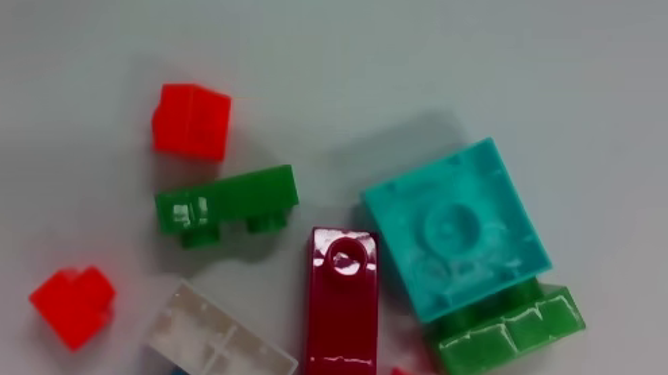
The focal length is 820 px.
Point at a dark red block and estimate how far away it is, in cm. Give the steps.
Pixel: (342, 255)
Edge pixels: (308, 325), (377, 328)
Size in the image = sqrt((377 - 308)**2 + (328 - 325)**2) = 69 px
Physical size ~ 1.5 cm
Distance from the camera = focal length * physical size / size in the image = 820 * 1.5 / 69 = 17.8 cm
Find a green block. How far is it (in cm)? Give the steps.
Pixel: (261, 197)
Edge pixels: (159, 225), (296, 194)
Size in the image = sqrt((296 - 159)**2 + (225 - 194)**2) = 140 px
Physical size ~ 3.1 cm
Distance from the camera = focal length * physical size / size in the image = 820 * 3.1 / 140 = 18.2 cm
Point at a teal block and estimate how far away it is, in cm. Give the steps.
Pixel: (462, 242)
Edge pixels: (426, 166), (487, 296)
Size in the image = sqrt((487 - 426)**2 + (296 - 166)**2) = 144 px
Physical size ~ 3.1 cm
Distance from the camera = focal length * physical size / size in the image = 820 * 3.1 / 144 = 17.7 cm
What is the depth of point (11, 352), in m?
0.192
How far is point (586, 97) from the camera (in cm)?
19.9
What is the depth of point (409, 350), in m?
0.191
